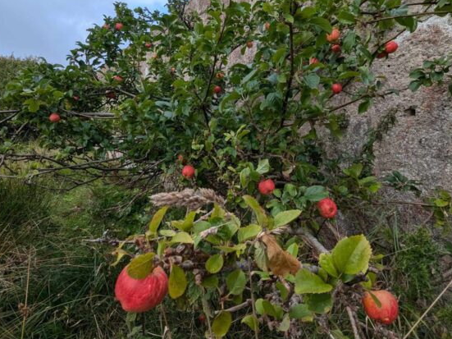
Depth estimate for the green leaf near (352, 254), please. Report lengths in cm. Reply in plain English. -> Estimated at 39.4 cm.
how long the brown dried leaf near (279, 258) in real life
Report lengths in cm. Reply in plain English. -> It comes to about 5.7 cm.
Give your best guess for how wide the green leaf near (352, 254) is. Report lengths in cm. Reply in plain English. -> Close to 4.6 cm.
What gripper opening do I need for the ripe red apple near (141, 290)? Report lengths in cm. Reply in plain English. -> I'd say 6.4 cm.
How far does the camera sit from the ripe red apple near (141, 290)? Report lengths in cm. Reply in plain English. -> I'd say 45.3 cm.
